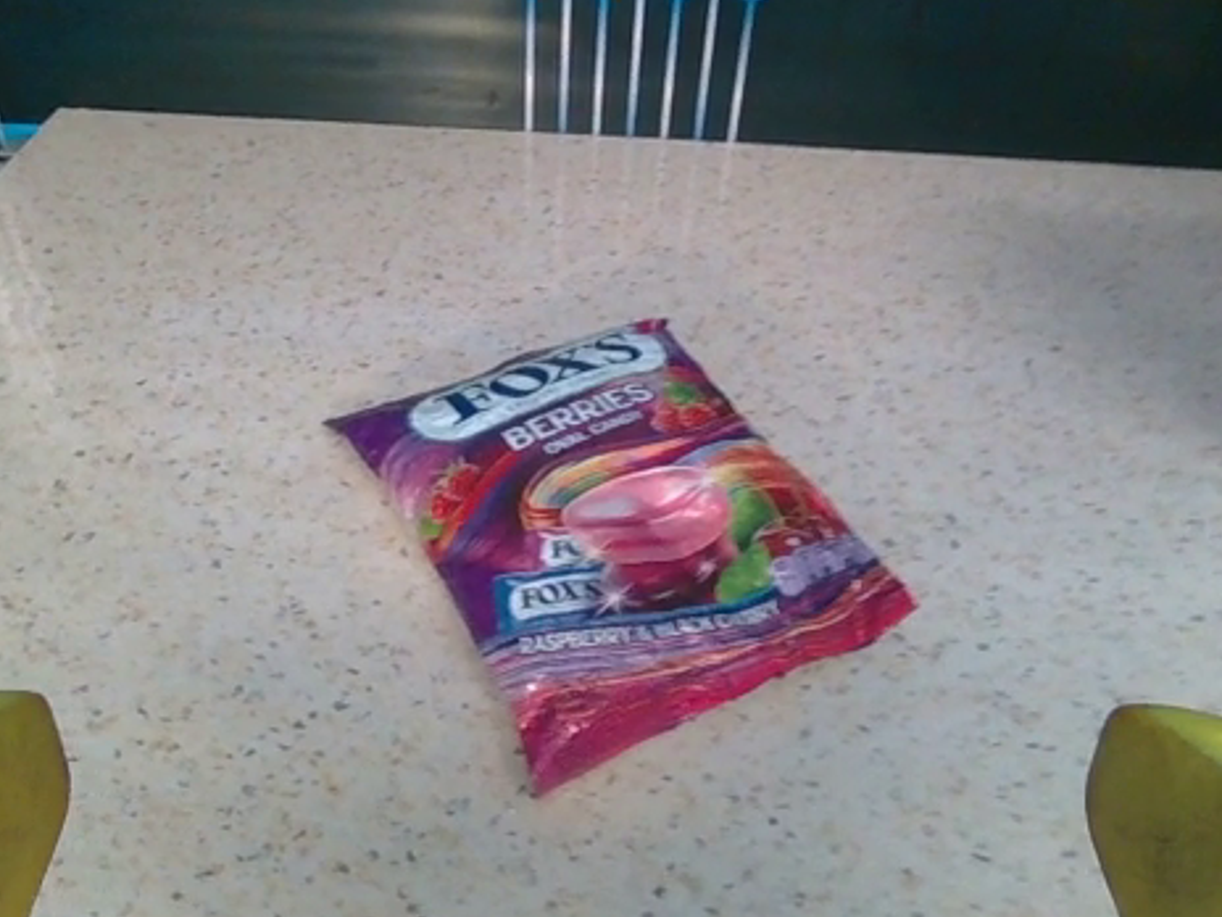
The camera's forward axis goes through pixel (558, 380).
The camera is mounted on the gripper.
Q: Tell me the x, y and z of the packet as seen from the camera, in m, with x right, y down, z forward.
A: (0.025, 0.054, 0.300)
